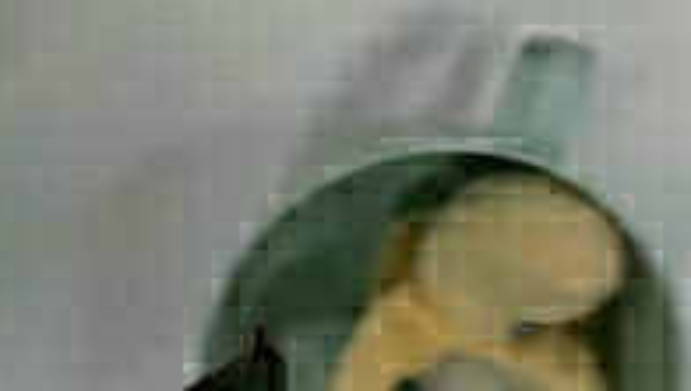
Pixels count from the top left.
Q: Between the surface at 601,114 and the surface at 435,22, how far is it in centimeters? No need to be exact. Tell me briefly.
A: Somewhere around 6 centimeters.
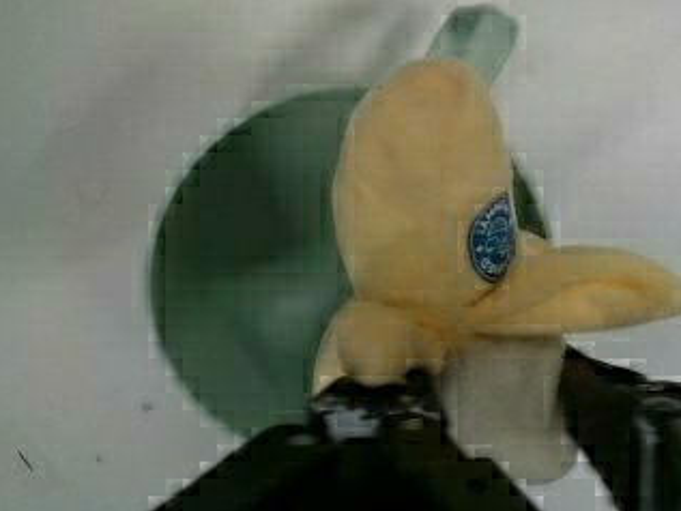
Q: Between the surface at 422,155 and the surface at 308,76, how far is it in centimeters? No need to be exact. Tell me briefly.
A: Somewhere around 15 centimeters.
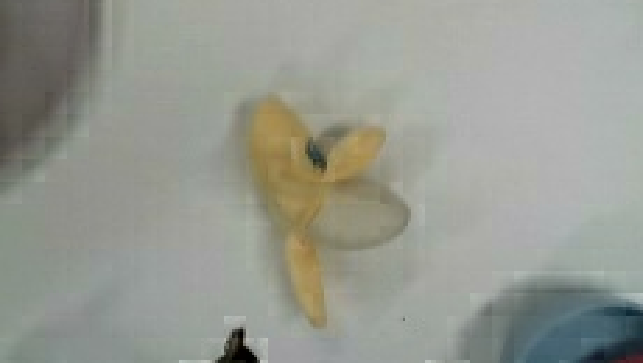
Q: Between the surface at 236,4 and the surface at 127,168, how far is it in centimeters? No need to be exact. Tell me briefly.
A: Somewhere around 11 centimeters.
